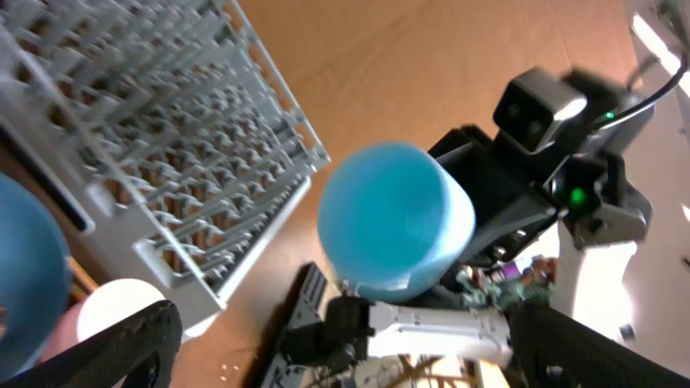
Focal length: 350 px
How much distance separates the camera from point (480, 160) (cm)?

27.0

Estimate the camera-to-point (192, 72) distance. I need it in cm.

62.8

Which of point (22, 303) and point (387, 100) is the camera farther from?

point (387, 100)

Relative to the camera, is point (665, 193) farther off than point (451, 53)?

yep

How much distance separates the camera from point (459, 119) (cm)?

88.5

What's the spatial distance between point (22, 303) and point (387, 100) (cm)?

78.8

